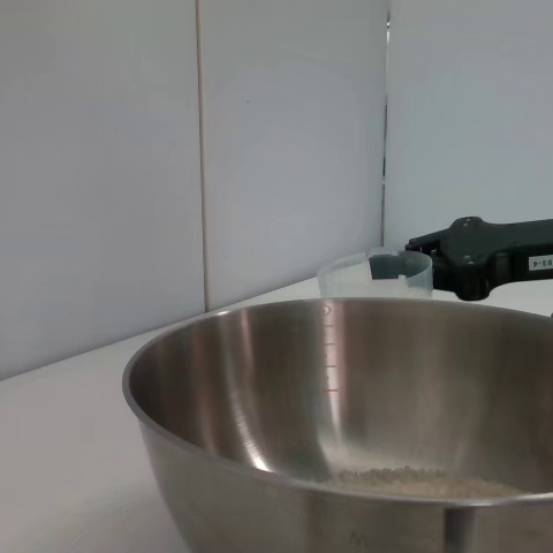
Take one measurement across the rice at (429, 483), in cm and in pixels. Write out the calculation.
Physical size ≈ 8.6 cm
Edge pixels: (340, 474), (524, 493)
Size in the image = √((524 − 340)² + (493 − 474)²) = 185 px
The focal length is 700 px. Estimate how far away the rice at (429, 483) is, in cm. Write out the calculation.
Depth = focal length × physical size / size in the image = 700 × 8.6 / 185 = 32.5 cm
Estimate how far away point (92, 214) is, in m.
0.590
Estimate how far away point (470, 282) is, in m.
0.475
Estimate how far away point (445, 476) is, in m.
0.350
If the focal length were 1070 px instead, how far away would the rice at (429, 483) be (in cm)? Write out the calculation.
Depth = focal length × physical size / size in the image = 1070 × 8.6 / 185 = 49.7 cm
